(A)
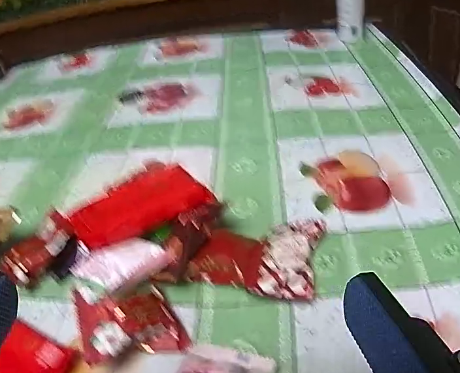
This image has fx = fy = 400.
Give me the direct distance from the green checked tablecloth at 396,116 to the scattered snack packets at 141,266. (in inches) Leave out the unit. 12.8
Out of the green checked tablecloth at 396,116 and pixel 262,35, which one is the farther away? pixel 262,35
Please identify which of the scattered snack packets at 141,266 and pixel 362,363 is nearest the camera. pixel 362,363
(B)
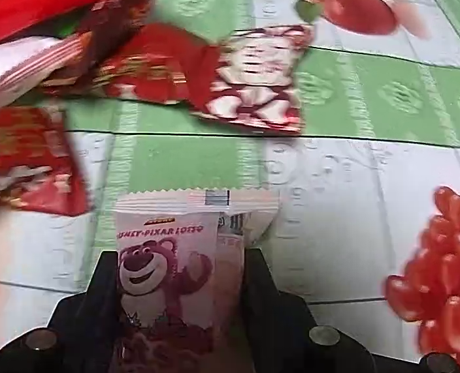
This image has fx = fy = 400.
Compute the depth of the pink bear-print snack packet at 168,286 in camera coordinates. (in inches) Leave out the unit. 3.8
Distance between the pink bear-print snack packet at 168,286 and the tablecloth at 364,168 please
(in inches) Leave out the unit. 3.9
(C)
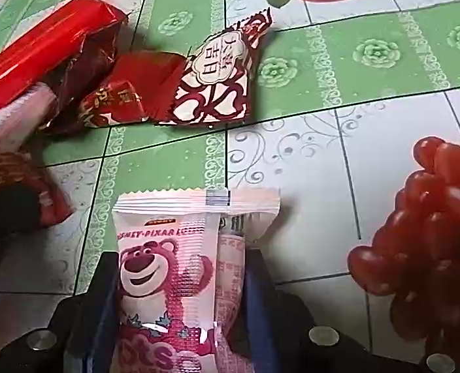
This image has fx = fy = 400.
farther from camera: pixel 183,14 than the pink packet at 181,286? Yes
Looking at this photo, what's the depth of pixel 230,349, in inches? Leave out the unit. 3.8
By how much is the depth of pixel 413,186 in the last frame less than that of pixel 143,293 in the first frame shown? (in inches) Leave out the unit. 5.1
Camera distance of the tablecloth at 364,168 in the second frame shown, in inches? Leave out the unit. 6.2
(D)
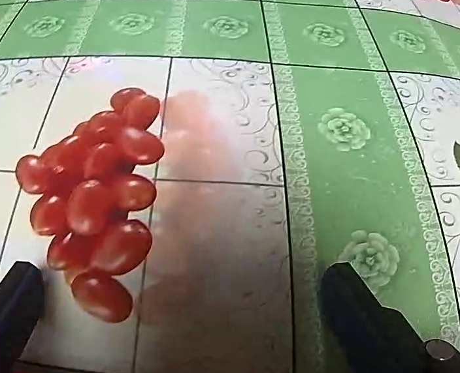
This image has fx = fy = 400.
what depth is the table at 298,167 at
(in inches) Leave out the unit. 5.9
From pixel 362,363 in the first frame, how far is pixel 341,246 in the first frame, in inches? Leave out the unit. 3.8
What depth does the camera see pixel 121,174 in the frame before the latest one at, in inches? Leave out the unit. 6.8
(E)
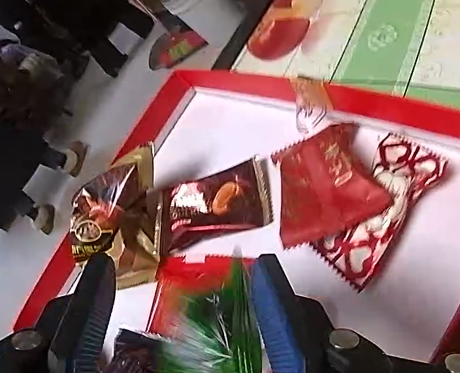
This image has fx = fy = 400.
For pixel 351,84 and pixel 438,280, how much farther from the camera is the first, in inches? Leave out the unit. 3.7
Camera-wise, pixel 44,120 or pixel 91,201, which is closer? pixel 91,201
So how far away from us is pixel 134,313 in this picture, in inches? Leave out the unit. 10.0
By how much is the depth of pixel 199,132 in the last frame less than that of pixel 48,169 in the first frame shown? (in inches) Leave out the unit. 3.9
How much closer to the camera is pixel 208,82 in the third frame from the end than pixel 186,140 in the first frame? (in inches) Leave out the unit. 9.9
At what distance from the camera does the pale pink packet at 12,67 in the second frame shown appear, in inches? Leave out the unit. 5.4
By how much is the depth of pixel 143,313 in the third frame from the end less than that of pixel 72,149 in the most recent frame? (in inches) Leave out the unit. 96.7
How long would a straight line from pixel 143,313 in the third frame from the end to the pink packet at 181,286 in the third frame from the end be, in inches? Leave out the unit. 0.5
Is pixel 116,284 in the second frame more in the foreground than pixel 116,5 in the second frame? Yes
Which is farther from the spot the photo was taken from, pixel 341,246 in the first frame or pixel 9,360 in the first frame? pixel 341,246 in the first frame
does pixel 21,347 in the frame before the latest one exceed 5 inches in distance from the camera No
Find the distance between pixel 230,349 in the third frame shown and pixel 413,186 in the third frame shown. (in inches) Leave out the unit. 3.3
